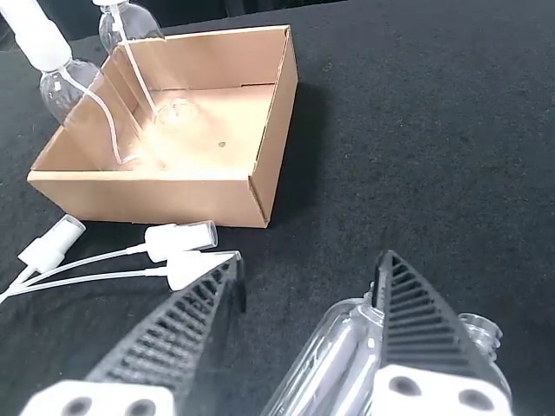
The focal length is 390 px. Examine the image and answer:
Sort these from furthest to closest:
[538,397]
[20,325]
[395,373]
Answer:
[20,325] → [538,397] → [395,373]

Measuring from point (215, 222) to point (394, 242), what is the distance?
12.9cm

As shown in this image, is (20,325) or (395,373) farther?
(20,325)

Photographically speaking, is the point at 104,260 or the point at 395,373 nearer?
the point at 395,373

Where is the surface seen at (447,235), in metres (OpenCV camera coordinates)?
(0.116, 0.020, 0.262)

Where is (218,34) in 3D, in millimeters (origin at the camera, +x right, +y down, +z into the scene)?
(-48, -153, 354)

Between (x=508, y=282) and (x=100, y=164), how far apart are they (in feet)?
0.979

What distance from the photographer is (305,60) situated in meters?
0.393

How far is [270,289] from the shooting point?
0.264 metres

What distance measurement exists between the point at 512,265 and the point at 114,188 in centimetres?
26.8

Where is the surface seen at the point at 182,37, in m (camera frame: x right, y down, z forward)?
(-0.083, -0.154, 0.362)

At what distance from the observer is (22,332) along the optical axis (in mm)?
281

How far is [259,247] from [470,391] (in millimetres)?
215

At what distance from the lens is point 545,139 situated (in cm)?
29.0

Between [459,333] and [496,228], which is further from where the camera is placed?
[496,228]

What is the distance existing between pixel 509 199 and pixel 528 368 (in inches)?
4.35

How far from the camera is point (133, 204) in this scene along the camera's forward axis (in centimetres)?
29.8

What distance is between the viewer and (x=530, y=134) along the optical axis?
294 millimetres

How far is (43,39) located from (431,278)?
0.257m

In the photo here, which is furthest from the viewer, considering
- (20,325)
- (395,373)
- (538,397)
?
(20,325)

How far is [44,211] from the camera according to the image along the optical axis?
345 mm

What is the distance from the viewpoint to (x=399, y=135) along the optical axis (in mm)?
317

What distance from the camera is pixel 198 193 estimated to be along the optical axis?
269 mm
